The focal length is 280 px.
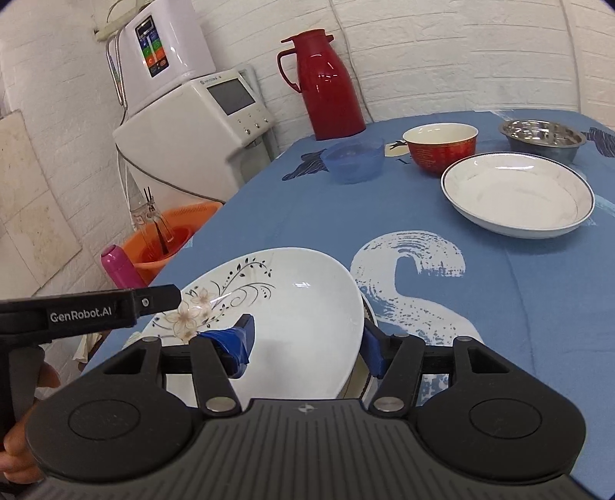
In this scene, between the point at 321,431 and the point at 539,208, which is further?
the point at 539,208

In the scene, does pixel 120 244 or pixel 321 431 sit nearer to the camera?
pixel 321 431

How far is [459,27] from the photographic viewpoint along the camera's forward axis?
0.49 m

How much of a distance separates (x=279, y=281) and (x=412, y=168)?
313 millimetres

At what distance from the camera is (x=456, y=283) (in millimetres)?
204

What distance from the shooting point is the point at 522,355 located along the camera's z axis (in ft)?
0.44

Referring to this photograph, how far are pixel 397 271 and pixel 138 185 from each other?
0.91 meters

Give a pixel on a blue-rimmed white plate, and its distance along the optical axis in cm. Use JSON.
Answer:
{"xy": [515, 192], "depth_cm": 25.7}

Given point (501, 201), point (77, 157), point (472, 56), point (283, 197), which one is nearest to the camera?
point (501, 201)

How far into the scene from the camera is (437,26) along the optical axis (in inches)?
20.27

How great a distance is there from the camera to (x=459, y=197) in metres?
0.27

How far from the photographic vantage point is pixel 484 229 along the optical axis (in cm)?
24.1

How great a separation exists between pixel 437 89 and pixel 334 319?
2.458 feet

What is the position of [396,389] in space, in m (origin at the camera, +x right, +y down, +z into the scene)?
(0.022, 0.034, 0.062)

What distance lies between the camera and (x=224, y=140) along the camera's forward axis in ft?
2.14

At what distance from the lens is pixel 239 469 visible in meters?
0.04

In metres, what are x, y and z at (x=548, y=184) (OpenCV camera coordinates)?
(0.281, -0.077, 0.240)

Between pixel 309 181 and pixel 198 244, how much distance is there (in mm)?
209
